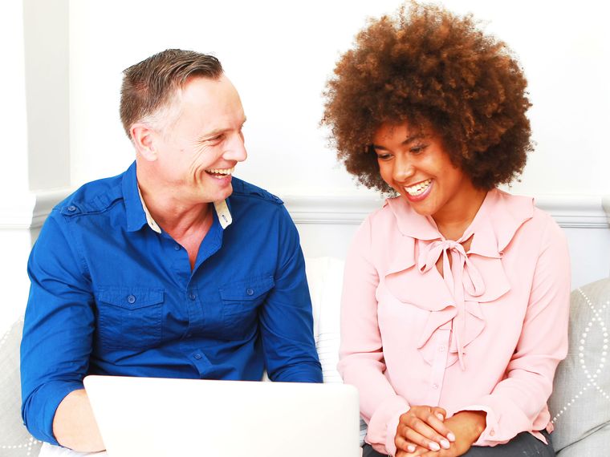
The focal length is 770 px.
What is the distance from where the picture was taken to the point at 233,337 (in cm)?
175

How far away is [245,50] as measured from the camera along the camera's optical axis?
2145 millimetres

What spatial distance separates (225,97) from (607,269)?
1.16 metres

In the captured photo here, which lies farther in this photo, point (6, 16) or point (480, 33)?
point (6, 16)

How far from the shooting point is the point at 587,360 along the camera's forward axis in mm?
1658

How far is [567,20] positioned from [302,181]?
83 centimetres

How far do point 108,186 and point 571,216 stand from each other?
1199 mm

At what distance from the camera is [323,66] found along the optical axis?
2.12m

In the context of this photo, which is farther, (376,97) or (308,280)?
(308,280)

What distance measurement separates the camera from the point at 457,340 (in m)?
1.50

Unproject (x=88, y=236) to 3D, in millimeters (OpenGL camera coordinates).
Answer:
(-449, -16, -1622)

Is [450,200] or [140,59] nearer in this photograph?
[450,200]

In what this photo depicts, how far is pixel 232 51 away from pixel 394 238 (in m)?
0.83

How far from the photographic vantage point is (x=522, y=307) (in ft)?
4.91

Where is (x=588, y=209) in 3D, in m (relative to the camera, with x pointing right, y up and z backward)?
(0.76, 0.05, -2.04)

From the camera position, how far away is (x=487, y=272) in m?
1.53

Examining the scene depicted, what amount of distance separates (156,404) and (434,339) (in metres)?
0.69

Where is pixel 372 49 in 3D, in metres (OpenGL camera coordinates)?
(0.13, 0.35, -1.50)

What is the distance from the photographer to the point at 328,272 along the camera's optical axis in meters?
1.91

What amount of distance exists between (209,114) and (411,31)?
1.46 ft

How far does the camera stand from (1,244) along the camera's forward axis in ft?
6.71
